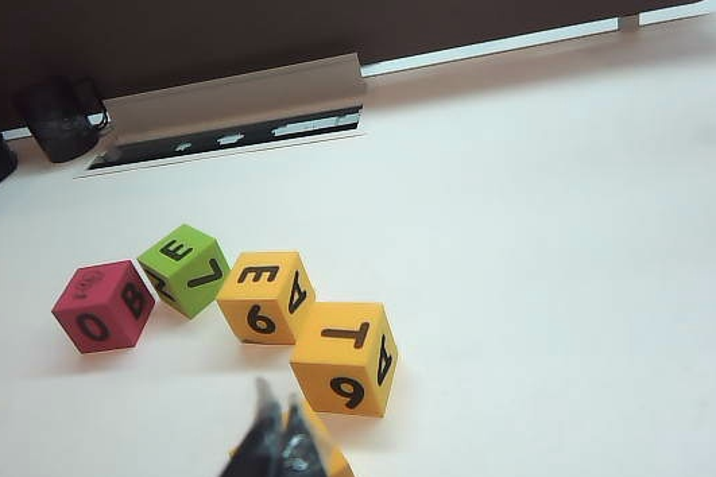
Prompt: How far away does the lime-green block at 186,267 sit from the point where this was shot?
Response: 49.8 cm

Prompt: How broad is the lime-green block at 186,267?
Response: 6.7 cm

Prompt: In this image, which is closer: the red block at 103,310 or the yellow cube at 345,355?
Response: The yellow cube

